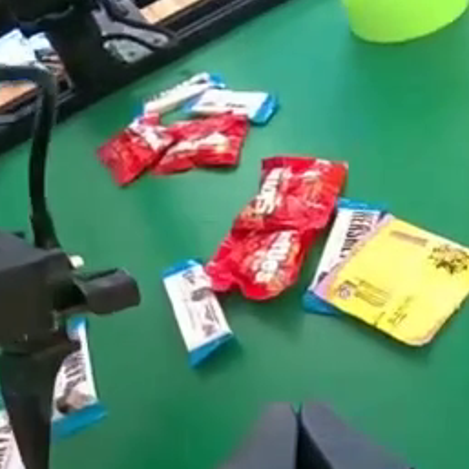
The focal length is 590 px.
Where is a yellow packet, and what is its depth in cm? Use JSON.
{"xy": [400, 285], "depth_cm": 34.8}
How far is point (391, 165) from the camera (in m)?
0.429
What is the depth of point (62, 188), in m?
0.551
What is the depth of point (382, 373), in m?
0.327
